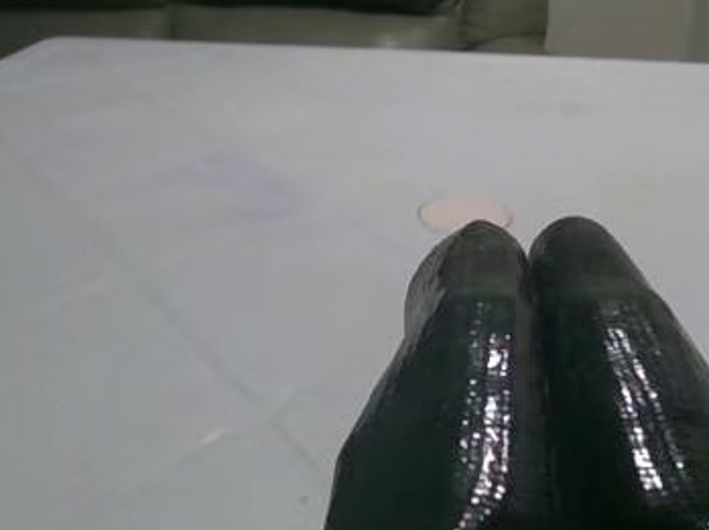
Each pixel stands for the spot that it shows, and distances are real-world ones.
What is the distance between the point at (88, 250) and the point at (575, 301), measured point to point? Approximately 323mm
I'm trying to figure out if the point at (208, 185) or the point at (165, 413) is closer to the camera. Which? The point at (165, 413)
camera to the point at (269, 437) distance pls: Approximately 251mm
